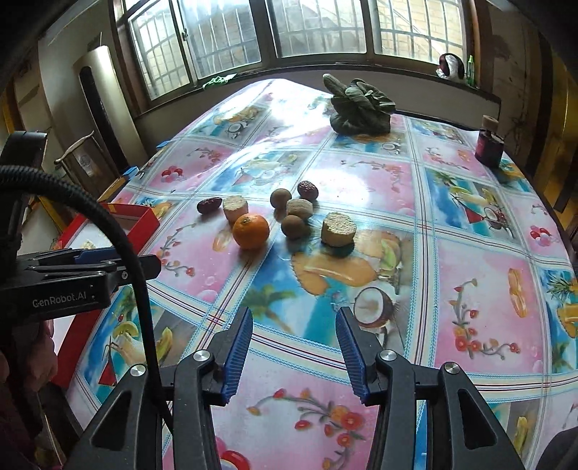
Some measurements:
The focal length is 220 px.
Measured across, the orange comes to 3.3 centimeters.
